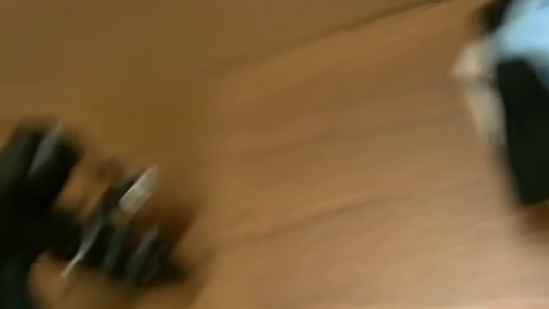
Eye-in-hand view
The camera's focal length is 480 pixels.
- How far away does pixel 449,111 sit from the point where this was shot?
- 547 millimetres.
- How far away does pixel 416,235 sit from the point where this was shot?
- 495 millimetres.
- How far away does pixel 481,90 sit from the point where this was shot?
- 527 millimetres.
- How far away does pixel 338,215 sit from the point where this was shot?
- 542 millimetres.
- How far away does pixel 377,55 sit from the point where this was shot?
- 628 millimetres.
